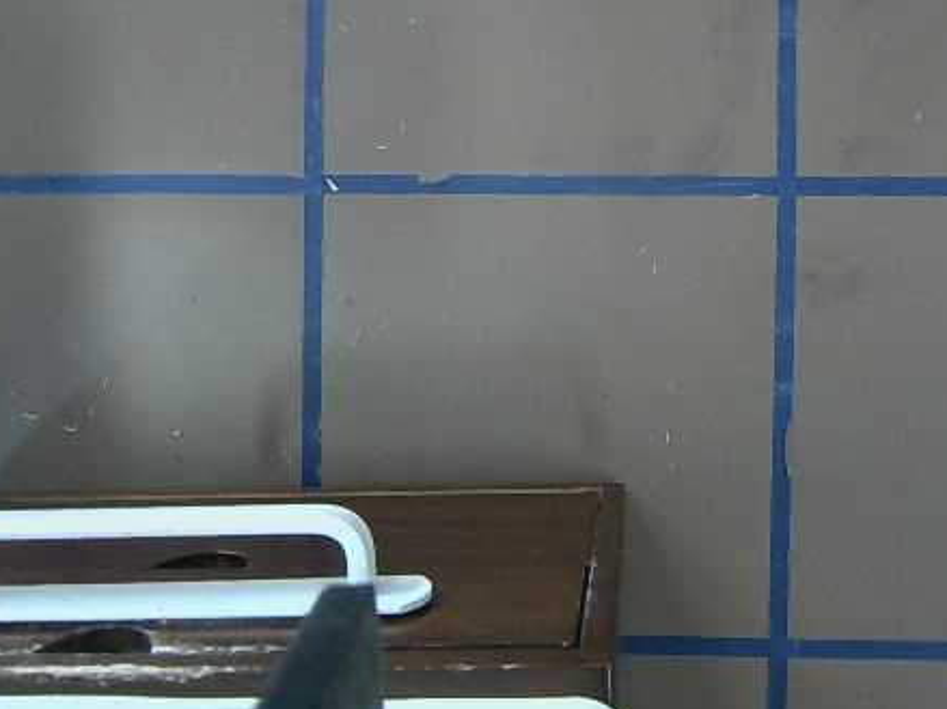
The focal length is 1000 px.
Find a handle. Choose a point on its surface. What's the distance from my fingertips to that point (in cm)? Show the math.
Where the fingertips would meet: at (676, 603), depth ≈ 16.0 cm
Handle: at (188, 600), depth ≈ 38.8 cm
Forward = object depth - fingertip depth = 38.8 - 16.0 = 22.8 cm
Right of the fingertips ≈ -17.2 cm
Down from the fingertips ≈ 8.1 cm
Distance = √(forward² + right² + down²) = √(22.8² + (-17.2)² + 8.1²) = 29.7 cm
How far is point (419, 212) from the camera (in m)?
0.517
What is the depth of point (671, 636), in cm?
51.9
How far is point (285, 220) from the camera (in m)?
0.520
